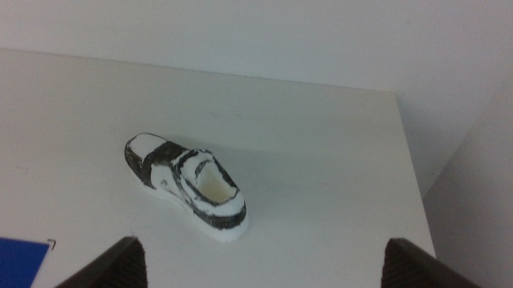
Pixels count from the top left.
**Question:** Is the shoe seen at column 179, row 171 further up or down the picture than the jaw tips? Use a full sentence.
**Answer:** In the picture, the shoe seen at column 179, row 171 appears further up.

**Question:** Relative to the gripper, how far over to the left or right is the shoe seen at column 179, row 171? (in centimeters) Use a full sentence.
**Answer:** The lateral shift required before the jaws line up with the shoe seen at column 179, row 171 is 7.0 cm to the left.

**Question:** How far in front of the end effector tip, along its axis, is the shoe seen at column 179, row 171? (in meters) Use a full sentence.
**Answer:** For the fingertips to be even with the shoe seen at column 179, row 171, the arm must advance 0.257 m.

